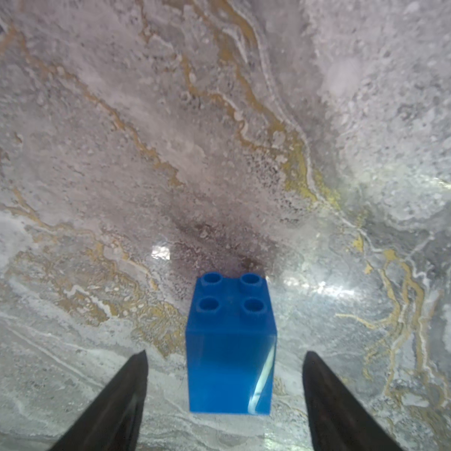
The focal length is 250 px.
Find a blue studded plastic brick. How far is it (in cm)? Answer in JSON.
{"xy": [231, 334], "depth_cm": 8.6}
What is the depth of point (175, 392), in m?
0.14
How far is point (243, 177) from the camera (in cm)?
10.1
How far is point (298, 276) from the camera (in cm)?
11.4
